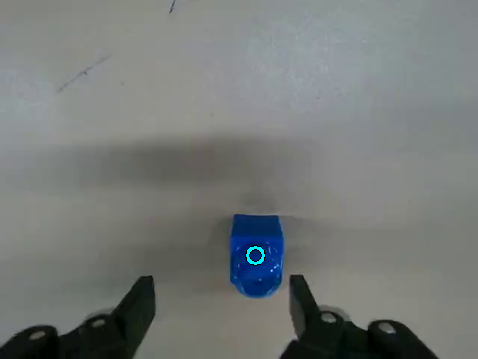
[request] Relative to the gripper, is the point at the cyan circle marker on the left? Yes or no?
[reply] no
